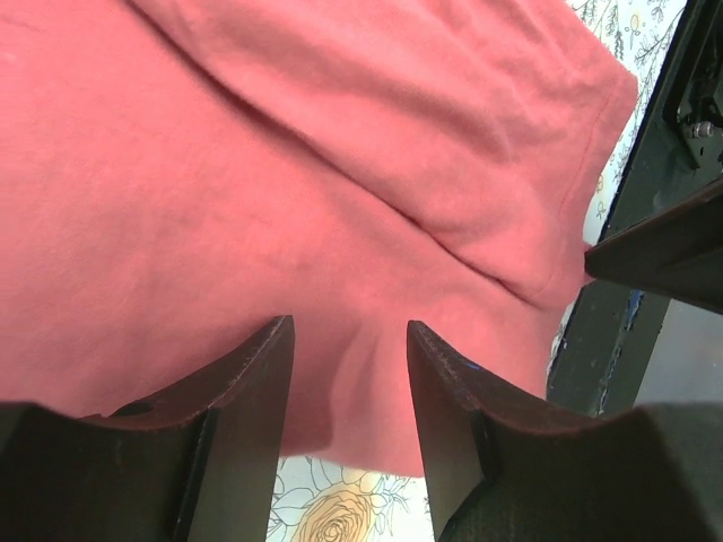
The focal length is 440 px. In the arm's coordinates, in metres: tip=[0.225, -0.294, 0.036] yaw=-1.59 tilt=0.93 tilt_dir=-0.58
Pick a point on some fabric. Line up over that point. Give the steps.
Fabric: at (357, 168)
Spot straight below the gripper: (330, 322)
Error right in the image ≈ 0.006 m
Error up in the image ≈ 0.053 m
Image right, in the arm's axes = (cos(yaw), sin(yaw)) = (cos(-1.59), sin(-1.59)) = (-0.019, -1.000)
Image up, in the arm's axes = (-sin(yaw), cos(yaw)) = (1.000, -0.019)
Move = error right · image right + error up · image up = 0.006 · (-0.019, -1.000) + 0.053 · (1.000, -0.019) = (0.053, -0.007) m
Goal = tip + move = (0.225, -0.294) + (0.053, -0.007) = (0.278, -0.301) m
Distance to move = √(0.053² + (-0.007)²) = 0.053 m
Already lined up (within 0.02 m)? 0.053 ≥ 0.02, so no
